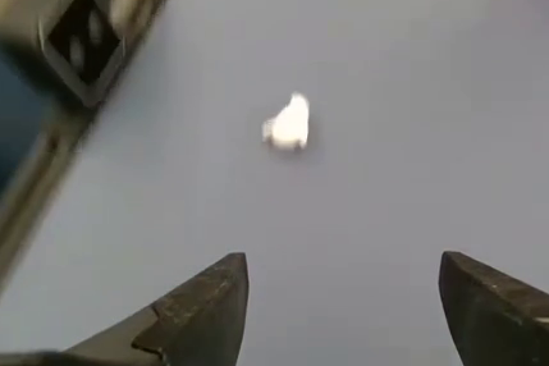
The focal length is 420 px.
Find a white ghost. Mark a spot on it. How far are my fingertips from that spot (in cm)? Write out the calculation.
Where the fingertips would meet: at (342, 278), depth ≈ 10.9 cm
White ghost: at (286, 131), depth ≈ 20.5 cm
Ahead = object depth − fingertip depth = 20.5 − 10.9 = 9.6 cm
Right of the fingertips ≈ -1.8 cm
Down from the fingertips ≈ -5.6 cm
Distance = √(ahead² + right² + down²) = √(9.6² + (-1.8)² + (-5.6)²) = 11.3 cm
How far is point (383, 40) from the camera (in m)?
0.240
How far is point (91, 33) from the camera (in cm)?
19.9
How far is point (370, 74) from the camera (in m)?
0.230
